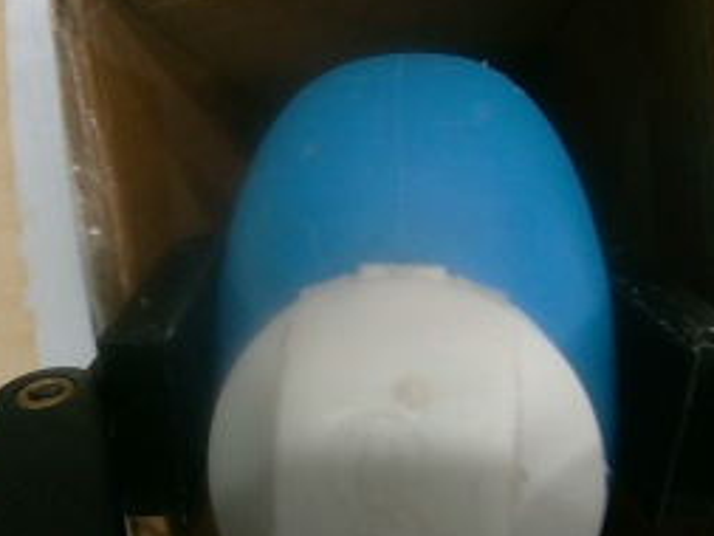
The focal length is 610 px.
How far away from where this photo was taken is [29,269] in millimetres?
285

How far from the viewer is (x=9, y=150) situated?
288 millimetres

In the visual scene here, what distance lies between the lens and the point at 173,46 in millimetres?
124

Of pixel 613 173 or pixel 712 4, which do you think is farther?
pixel 613 173

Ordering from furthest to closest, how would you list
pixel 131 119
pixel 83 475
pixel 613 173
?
1. pixel 613 173
2. pixel 131 119
3. pixel 83 475

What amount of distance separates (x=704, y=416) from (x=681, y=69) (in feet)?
0.183

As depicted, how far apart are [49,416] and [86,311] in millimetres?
233

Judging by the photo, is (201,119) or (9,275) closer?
(201,119)

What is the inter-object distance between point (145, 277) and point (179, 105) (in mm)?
54

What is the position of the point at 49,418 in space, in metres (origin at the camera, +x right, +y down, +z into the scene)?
(-0.033, 0.016, 0.065)

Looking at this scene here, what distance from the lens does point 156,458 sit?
7.4cm

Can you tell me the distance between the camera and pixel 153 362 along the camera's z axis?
0.229ft

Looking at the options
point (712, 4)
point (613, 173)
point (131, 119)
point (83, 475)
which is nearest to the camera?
point (83, 475)

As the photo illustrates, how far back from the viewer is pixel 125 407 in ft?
0.236

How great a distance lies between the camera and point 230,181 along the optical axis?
0.147 meters

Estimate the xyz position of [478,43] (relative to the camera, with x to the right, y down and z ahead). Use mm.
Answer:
(30, -57, 155)

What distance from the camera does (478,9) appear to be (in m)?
0.136

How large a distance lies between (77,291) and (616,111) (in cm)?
24.3

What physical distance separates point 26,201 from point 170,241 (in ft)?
0.727

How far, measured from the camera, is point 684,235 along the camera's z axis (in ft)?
0.284

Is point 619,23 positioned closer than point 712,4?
No

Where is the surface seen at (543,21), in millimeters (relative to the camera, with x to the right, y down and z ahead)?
(45, -59, 148)

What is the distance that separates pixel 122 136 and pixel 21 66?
22.3 centimetres
